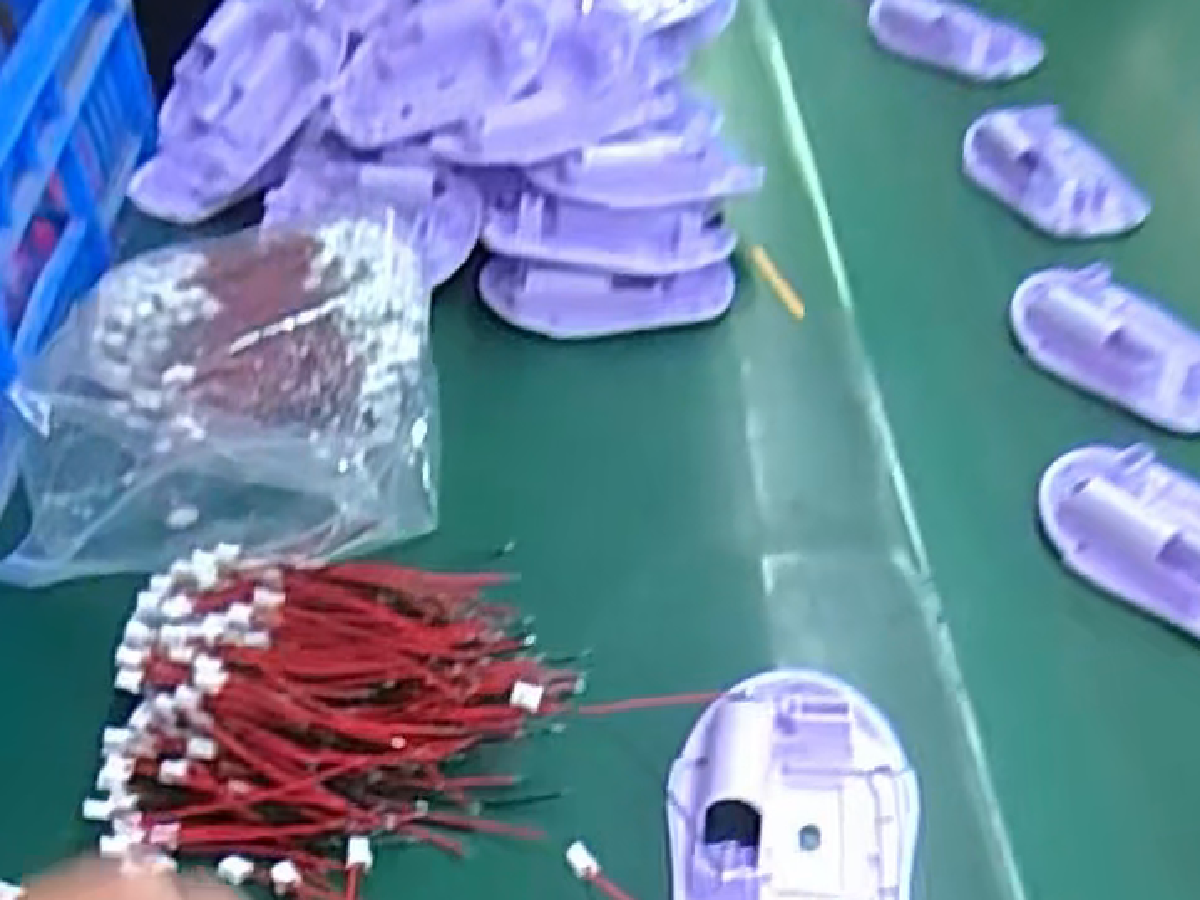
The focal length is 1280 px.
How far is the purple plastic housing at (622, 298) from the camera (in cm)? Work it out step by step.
Edge pixels: (479, 296), (733, 299)
Physical span ~ 10.0 cm
Apparent span = sqrt((733 - 479)**2 + (299 - 296)**2) = 254 px
Depth = focal length * physical span / apparent span = 1280 * 10.0 / 254 = 50.4 cm
